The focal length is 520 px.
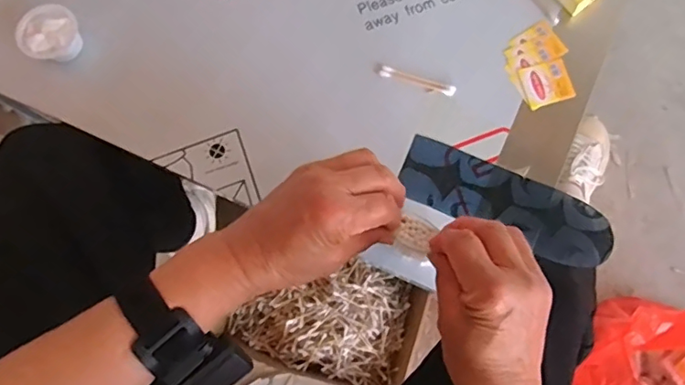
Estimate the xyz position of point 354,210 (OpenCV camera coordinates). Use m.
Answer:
(0.008, 0.011, 0.328)

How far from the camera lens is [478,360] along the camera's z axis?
30.7 cm

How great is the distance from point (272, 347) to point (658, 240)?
2.214ft

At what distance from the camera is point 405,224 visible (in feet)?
1.28

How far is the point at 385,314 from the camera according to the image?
2.703ft

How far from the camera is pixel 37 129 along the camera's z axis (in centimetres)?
49.5

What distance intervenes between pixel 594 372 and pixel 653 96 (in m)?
0.53

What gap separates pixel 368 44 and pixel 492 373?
321 mm

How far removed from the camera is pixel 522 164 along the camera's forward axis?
46.0cm

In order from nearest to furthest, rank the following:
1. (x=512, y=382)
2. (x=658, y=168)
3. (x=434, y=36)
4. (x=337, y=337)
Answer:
(x=512, y=382), (x=434, y=36), (x=337, y=337), (x=658, y=168)

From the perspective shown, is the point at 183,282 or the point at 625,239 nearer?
the point at 183,282

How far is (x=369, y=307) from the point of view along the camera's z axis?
0.82 meters

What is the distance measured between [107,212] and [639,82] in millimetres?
894

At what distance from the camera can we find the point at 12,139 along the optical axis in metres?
0.48

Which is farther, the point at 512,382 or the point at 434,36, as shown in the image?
the point at 434,36

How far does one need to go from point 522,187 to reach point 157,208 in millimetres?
392

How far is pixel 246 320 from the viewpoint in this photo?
2.904 feet

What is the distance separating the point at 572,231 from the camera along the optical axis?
445 mm

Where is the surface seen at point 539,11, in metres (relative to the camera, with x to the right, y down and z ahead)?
(0.190, -0.175, 0.489)

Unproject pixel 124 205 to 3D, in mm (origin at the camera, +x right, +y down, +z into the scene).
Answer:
(-230, 13, 576)

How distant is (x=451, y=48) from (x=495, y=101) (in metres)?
0.07

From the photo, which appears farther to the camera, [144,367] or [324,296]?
[324,296]

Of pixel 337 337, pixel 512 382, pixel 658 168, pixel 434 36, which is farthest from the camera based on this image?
pixel 658 168
